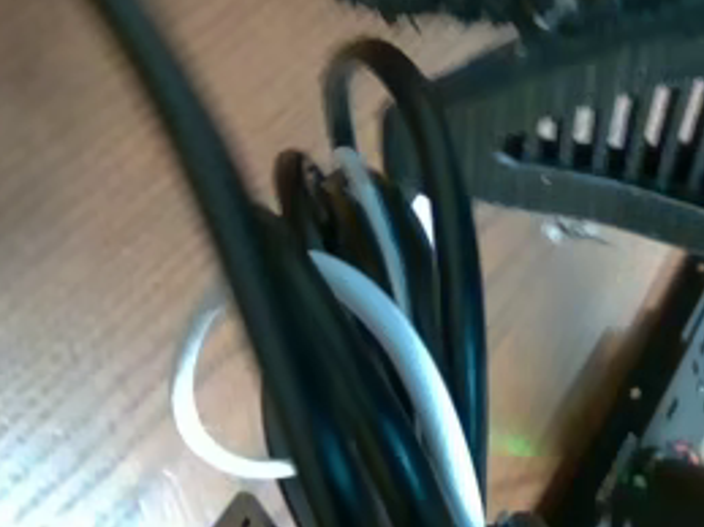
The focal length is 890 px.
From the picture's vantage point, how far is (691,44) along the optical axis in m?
0.095

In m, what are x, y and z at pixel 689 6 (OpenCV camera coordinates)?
(0.038, -0.029, 0.095)

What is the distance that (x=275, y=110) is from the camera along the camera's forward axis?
0.295 m

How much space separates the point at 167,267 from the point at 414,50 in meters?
0.131

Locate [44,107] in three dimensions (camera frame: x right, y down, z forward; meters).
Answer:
(-0.080, -0.041, 0.241)

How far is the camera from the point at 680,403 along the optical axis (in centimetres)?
48.8

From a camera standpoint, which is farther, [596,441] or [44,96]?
[596,441]

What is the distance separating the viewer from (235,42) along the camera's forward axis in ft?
0.921

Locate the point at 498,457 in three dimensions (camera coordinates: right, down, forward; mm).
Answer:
(69, 91, 411)

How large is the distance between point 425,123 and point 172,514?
0.211 metres

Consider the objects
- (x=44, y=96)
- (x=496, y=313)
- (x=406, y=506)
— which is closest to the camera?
(x=406, y=506)

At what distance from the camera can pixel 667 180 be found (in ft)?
0.390

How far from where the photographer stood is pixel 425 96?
0.357 ft

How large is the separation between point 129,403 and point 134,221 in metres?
0.054

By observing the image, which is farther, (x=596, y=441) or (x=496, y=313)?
(x=596, y=441)

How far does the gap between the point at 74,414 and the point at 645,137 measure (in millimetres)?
191

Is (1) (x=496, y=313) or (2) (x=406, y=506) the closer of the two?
(2) (x=406, y=506)

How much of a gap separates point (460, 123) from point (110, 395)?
0.181 metres

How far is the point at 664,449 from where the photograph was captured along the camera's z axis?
472mm

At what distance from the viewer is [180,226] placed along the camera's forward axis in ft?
0.899

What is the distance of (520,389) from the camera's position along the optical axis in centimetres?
42.0

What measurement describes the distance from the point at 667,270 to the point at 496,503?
0.200 m

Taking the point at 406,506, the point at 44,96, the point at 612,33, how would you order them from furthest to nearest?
the point at 44,96, the point at 612,33, the point at 406,506
